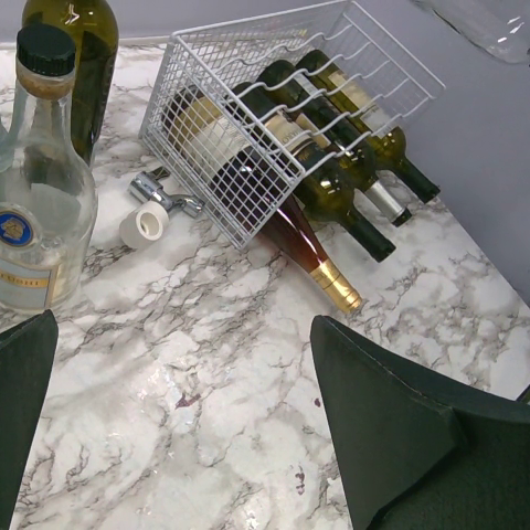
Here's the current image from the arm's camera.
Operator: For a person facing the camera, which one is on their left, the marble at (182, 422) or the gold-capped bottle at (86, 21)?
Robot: the marble
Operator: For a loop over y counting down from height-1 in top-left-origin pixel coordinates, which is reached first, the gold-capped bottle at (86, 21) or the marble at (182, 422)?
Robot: the marble
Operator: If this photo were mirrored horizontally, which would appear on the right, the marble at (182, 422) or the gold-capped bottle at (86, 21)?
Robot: the gold-capped bottle
